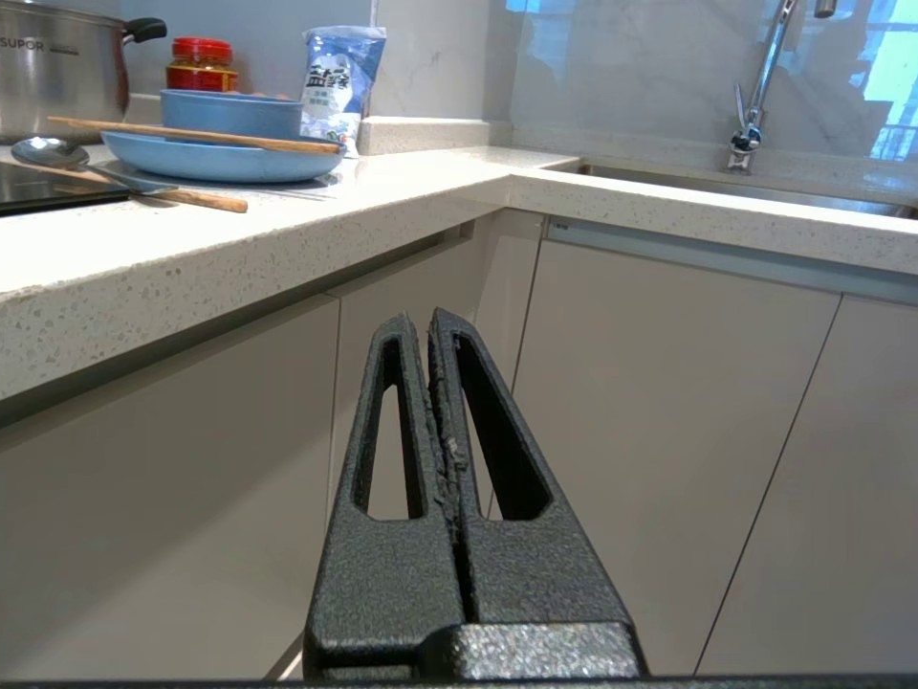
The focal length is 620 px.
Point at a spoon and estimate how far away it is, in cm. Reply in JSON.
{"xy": [44, 151], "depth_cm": 49.1}
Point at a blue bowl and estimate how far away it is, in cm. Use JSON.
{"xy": [231, 113], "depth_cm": 49.2}
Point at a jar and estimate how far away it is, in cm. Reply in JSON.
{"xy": [197, 73], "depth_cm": 82.2}
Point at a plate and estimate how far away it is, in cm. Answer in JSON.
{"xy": [163, 156], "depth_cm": 47.9}
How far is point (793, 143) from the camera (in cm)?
111.5
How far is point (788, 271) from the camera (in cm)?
66.5
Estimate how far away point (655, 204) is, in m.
0.694
